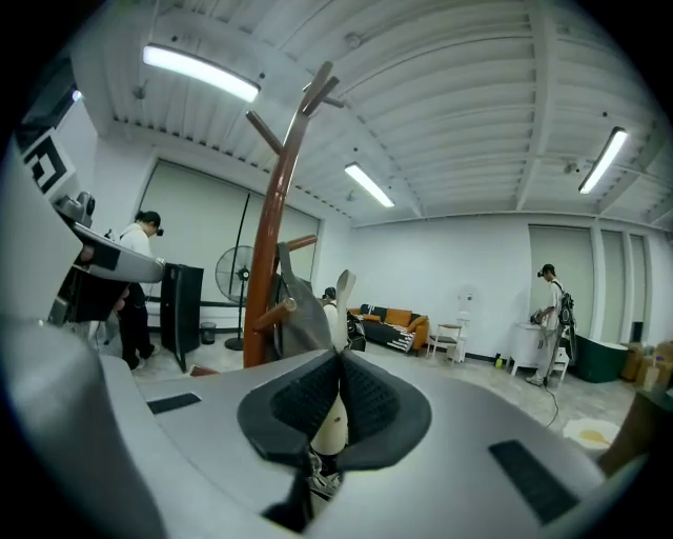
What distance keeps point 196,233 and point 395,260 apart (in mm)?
4934

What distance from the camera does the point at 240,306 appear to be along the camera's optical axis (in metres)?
2.583

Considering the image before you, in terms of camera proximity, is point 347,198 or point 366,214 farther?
point 366,214

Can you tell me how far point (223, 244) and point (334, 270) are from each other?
3.304 metres

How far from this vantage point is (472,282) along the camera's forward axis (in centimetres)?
296.4

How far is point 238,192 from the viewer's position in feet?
10.331

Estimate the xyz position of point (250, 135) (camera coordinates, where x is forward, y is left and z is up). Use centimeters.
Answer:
(206.6, 153.0, 236.4)

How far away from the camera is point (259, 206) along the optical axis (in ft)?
11.714

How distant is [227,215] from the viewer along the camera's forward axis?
3.072 m

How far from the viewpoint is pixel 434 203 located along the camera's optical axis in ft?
11.455

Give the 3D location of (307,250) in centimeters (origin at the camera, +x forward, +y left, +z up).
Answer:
(479.5, 96.6, 66.9)

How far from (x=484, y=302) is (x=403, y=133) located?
140.52 inches

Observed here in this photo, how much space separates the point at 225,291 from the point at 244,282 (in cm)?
38.8

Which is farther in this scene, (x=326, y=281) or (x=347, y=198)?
(x=326, y=281)

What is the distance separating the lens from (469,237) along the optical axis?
3115 millimetres

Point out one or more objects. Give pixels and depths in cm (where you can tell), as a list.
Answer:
- cream handle (332,416)
- rack (267,263): 24.2 cm

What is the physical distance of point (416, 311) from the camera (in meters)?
3.786

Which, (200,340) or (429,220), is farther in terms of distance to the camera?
(429,220)
